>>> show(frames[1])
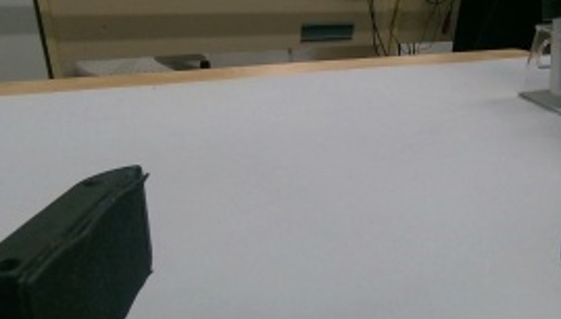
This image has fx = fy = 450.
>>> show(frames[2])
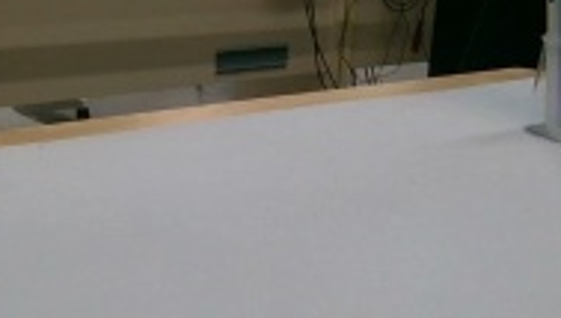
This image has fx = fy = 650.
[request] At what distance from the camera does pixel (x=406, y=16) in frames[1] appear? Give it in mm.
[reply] 1709 millimeters
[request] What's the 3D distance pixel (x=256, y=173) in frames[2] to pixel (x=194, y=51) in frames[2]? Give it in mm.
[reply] 1263 millimeters
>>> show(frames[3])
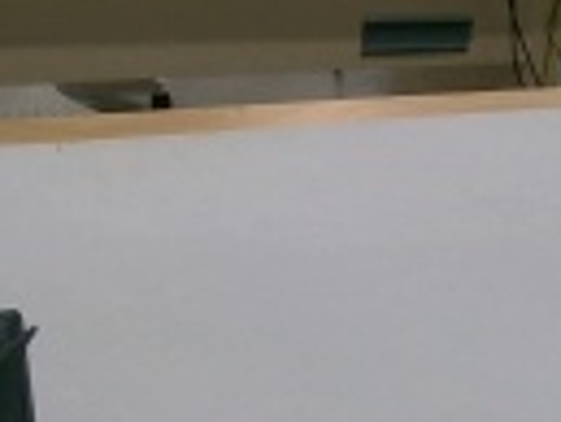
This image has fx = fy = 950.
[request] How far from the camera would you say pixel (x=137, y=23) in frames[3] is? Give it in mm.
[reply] 1520 millimeters
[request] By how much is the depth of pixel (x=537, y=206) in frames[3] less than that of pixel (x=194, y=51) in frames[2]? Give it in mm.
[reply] 1236 millimeters
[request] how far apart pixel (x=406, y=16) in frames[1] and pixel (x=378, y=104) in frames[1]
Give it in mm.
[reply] 1436 millimeters
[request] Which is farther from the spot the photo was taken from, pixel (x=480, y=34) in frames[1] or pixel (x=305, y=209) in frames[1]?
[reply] Pixel (x=480, y=34) in frames[1]
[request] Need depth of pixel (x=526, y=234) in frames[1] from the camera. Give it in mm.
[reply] 255 millimeters
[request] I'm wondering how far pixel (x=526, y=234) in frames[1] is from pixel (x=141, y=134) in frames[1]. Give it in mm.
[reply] 271 millimeters
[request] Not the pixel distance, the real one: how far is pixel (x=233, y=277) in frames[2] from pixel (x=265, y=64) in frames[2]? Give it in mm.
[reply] 1478 millimeters
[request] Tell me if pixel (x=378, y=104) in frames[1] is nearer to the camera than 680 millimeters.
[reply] Yes
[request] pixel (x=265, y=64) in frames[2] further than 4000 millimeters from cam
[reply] No
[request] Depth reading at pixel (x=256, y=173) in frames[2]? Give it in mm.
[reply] 423 millimeters
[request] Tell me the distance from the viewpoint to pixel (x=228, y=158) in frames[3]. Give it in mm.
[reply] 440 millimeters
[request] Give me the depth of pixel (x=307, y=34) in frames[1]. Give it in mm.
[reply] 1618 millimeters
